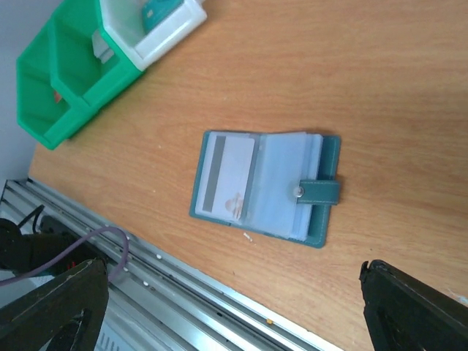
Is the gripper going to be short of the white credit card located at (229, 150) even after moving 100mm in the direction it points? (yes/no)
yes

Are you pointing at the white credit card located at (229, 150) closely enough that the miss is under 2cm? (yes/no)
no

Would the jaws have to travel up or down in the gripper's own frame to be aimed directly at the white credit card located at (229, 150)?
down

